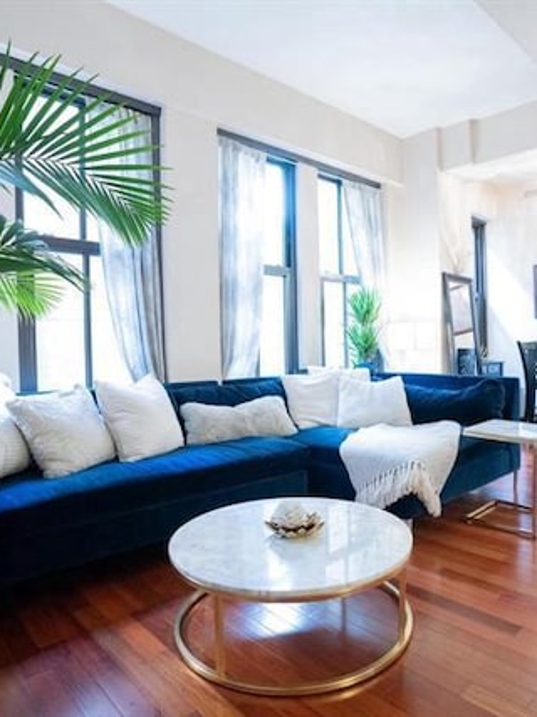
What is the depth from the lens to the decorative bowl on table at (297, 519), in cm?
177.1
